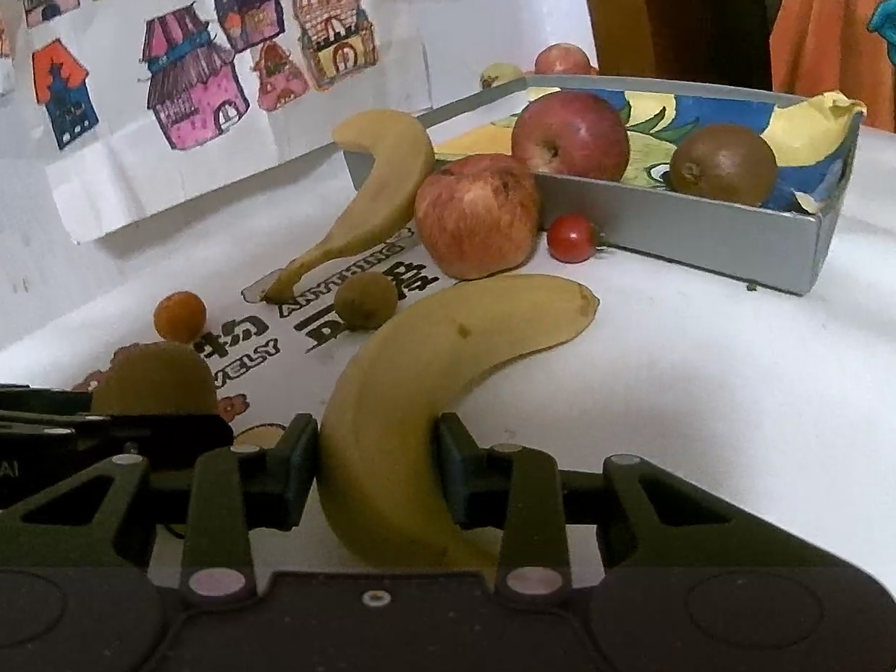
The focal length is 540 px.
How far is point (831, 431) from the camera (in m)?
0.129
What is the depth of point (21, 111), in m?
0.315
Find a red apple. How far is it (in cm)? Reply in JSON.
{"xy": [477, 210], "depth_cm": 24.1}
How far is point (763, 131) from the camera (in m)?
0.339
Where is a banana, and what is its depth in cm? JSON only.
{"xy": [400, 148], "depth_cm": 31.4}
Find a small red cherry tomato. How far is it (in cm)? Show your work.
Position in the image: (573, 239)
Opposite edges: (573, 213), (573, 263)
Apparent size = 263 - 213 = 50 px
Physical size ≈ 2.5 cm
Depth = focal length · physical size / apparent size = 540 · 2.5 / 50 = 27.0 cm
